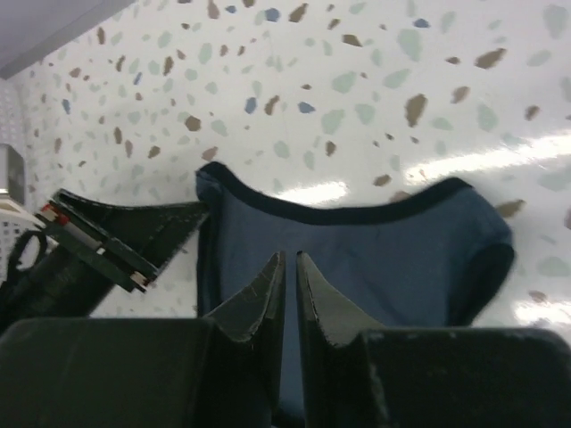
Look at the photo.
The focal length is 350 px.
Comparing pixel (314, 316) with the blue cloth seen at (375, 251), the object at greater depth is the blue cloth seen at (375, 251).
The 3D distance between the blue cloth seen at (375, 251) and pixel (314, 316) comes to 21.2 cm.
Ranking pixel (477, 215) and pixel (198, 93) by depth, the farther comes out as pixel (198, 93).
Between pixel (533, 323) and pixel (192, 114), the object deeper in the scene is pixel (192, 114).
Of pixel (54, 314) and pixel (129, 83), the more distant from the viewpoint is pixel (129, 83).
